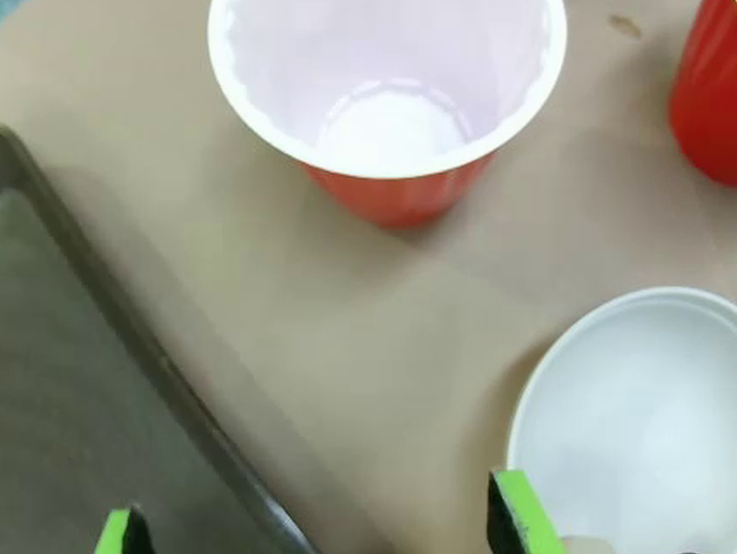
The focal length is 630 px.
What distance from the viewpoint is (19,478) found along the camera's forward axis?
0.219 meters

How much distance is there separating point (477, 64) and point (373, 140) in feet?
0.171

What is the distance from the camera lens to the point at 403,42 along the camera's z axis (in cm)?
23.8

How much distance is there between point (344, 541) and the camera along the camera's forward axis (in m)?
0.224

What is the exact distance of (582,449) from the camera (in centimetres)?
22.2

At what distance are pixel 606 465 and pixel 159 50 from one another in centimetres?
26.4

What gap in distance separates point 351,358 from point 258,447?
50mm

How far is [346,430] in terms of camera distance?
0.235m

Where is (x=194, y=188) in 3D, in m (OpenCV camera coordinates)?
(-0.073, -0.037, 0.256)

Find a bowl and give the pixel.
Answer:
[658, 425]

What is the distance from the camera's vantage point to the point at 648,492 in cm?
22.0

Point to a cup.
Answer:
[390,44]

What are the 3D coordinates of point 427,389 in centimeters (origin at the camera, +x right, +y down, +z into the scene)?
(2.3, 4.3, 23.8)

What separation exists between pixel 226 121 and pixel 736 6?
209 millimetres

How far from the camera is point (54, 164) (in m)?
0.254

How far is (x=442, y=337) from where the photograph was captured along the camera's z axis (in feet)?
0.794
